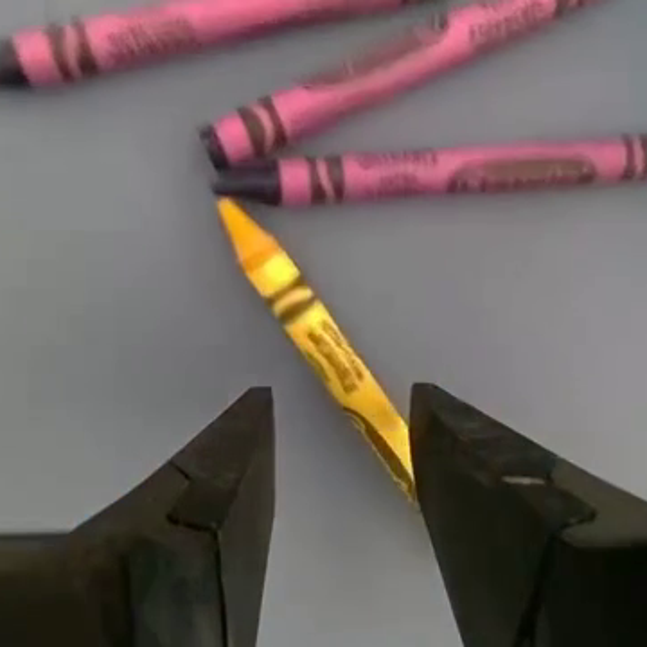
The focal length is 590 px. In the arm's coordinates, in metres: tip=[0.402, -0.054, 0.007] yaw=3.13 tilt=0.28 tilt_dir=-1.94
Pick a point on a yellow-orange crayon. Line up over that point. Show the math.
Yellow-orange crayon: pixel (313, 333)
Going straight down, the gripper lands at: (333, 412)
Error right in the image ≈ -0.004 m
Error up in the image ≈ 0.016 m
Image right, in the arm's axes = (cos(yaw), sin(yaw)) = (cos(3.13), sin(3.13)) = (-1.000, 0.012)
Image up, in the arm's axes = (-sin(yaw), cos(yaw)) = (-0.012, -1.000)
Move = error right · image right + error up · image up = -0.004 · (-1.000, 0.012) + 0.016 · (-0.012, -1.000) = (0.004, -0.016) m
Target = tip + move = (0.402, -0.054) + (0.004, -0.016) = (0.406, -0.070) m
Length of the move = √(0.004² + (-0.016)²) = 0.016 m
Lined up before the move (within 0.02 m)? 0.016 < 0.02, so yes
